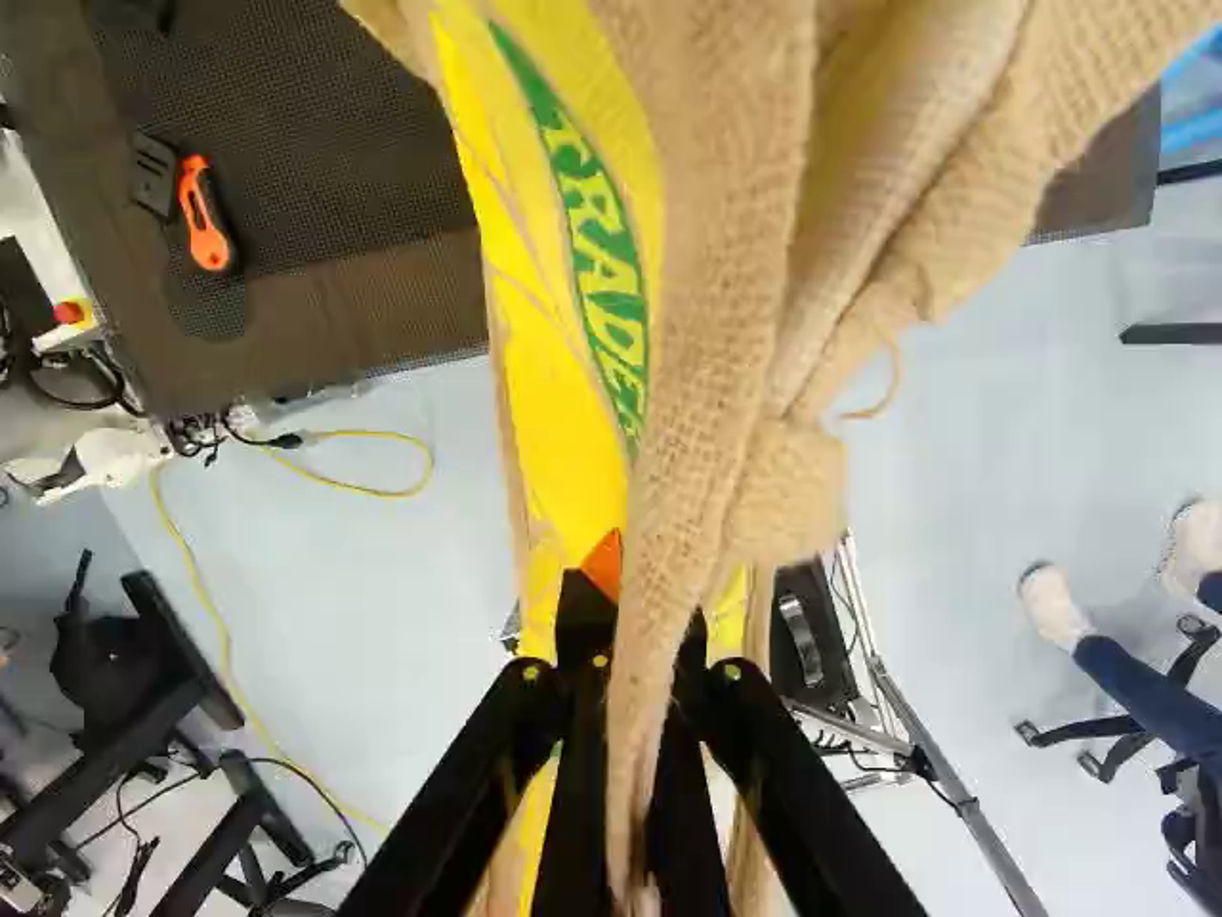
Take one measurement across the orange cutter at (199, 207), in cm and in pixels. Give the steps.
Actual size ≈ 10.4 cm
Edges: (184, 162), (220, 272)
Size in pixels = √((220 - 184)² + (272 - 162)²) = 116 px
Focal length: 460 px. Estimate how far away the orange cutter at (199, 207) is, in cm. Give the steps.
Distance = focal length · actual size / size in pixels = 460 · 10.4 / 116 = 41.2 cm
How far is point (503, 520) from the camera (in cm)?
124.5
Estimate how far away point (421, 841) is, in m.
0.085
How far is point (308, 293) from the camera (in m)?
0.462
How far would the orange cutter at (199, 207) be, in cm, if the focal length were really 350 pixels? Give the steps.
Distance = focal length · actual size / size in pixels = 350 · 10.4 / 116 = 31.4 cm
